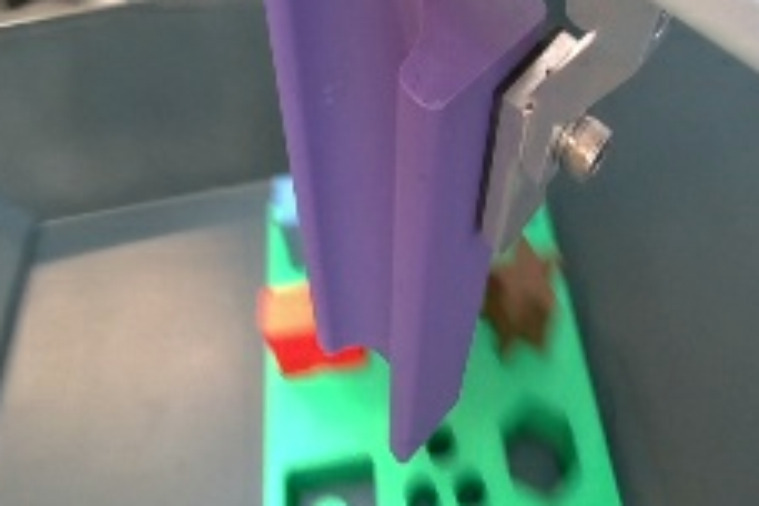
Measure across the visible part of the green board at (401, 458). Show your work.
True size ≈ 22.7 cm
Edge pixels: (265, 492), (595, 410)
Size in the image = √((595 − 265)² + (492 − 410)²) = 340 px
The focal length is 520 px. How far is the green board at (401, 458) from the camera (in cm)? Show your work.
Distance from the camera = focal length × true size ÷ size in the image = 520 × 22.7 ÷ 340 = 34.7 cm
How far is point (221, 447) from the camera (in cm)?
41.1
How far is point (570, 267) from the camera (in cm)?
44.0
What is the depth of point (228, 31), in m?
0.430
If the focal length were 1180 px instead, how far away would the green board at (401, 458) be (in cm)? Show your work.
Distance from the camera = focal length × true size ÷ size in the image = 1180 × 22.7 ÷ 340 = 78.8 cm
